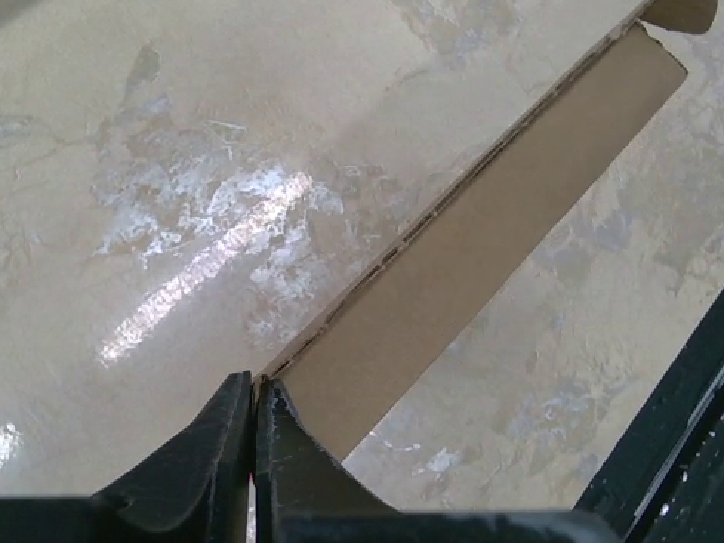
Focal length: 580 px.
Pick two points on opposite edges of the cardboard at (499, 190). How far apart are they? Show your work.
Actual size ≈ 3.2 cm
Edges: (474, 165), (544, 235)
Size in pixels = √((544 − 474)² + (235 − 165)²) = 99 px
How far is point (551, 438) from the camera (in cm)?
31.4
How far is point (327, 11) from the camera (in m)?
0.337
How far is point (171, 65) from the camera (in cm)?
30.6
